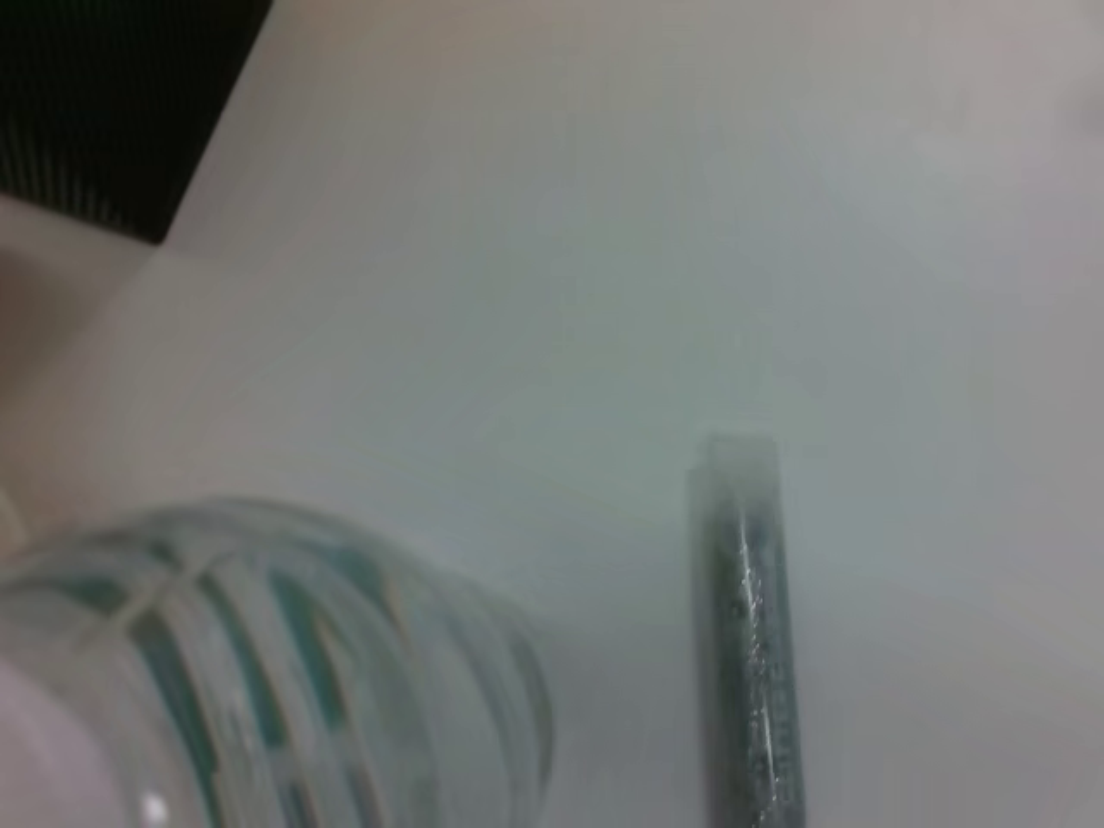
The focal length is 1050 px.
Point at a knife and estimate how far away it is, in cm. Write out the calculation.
Position in the image: (746, 640)
Edge pixels: (696, 636), (790, 628)
Apparent span = sqrt((790 - 696)**2 + (636 - 628)**2) = 94 px
Physical span ~ 1.8 cm
Distance = focal length * physical span / apparent span = 1050 * 1.8 / 94 = 20.1 cm
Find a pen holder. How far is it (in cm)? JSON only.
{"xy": [104, 104], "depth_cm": 19.9}
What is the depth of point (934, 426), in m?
0.215
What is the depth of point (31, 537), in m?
0.222
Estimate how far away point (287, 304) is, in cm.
23.0
